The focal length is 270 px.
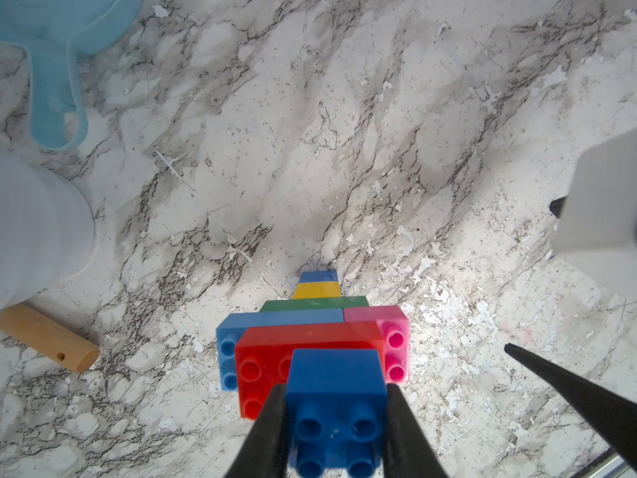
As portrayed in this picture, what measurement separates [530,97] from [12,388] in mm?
539

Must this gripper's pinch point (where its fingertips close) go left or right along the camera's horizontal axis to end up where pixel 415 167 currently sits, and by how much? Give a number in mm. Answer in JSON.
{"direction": "right", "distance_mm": 83}

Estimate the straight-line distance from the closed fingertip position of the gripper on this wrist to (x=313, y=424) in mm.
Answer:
22

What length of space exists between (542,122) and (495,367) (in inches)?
8.51

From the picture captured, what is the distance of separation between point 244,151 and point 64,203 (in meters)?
0.143

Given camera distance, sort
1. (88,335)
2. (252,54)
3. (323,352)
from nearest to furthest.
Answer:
1. (323,352)
2. (252,54)
3. (88,335)

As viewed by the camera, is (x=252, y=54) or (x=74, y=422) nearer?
(x=252, y=54)

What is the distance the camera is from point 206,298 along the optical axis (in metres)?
0.251

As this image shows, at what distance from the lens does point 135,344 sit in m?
0.258

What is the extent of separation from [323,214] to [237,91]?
0.122m

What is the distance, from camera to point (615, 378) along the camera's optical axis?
25.3 centimetres

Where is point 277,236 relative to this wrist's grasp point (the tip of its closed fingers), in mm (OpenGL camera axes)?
(-41, 54, -150)

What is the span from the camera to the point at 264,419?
7.4cm

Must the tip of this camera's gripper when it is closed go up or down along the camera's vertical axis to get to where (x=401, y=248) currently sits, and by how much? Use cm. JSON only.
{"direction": "up", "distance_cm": 4.4}

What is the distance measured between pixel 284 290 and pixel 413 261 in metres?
0.122

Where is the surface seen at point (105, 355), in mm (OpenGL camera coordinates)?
(-201, -104, -259)

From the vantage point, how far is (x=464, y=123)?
9.10 inches

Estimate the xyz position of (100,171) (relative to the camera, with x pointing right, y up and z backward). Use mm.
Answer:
(-189, 55, -242)

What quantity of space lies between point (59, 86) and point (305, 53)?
187 millimetres

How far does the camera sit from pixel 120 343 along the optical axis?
0.258 meters

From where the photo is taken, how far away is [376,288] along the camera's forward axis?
0.247 metres

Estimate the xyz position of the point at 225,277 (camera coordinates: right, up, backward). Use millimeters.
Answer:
(-84, -33, -249)

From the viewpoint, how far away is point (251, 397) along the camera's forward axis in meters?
0.102

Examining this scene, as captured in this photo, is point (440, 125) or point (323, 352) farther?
point (440, 125)

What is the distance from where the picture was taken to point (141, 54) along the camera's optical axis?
0.762ft

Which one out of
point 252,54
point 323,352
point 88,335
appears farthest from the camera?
point 88,335
